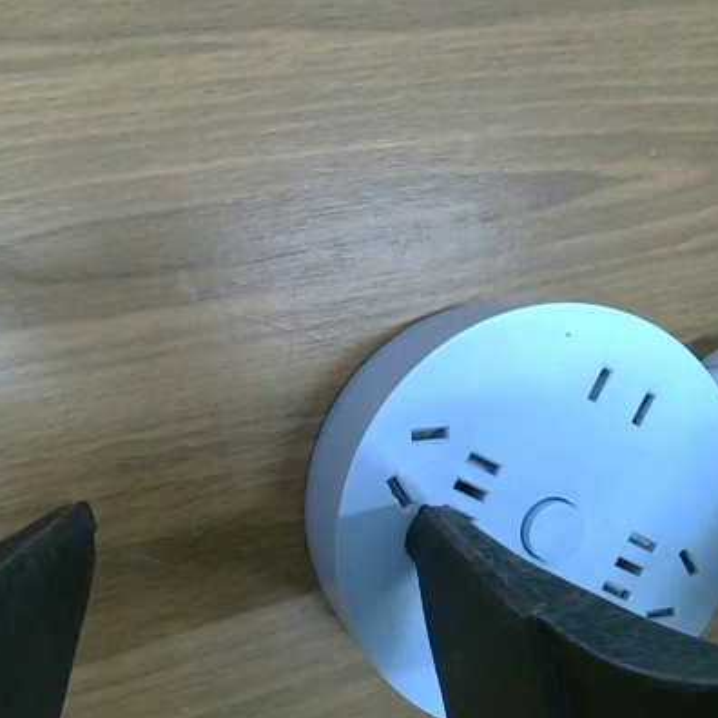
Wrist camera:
**Which side, right or left, should the arm veer to avoid clipping the round white socket block @ (562, 423)? Format: JSON**
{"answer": "left"}

**Coming at the round white socket block @ (562, 423) from the side nearest the gripper: is that from the right or left in the image? Format: JSON**
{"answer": "left"}

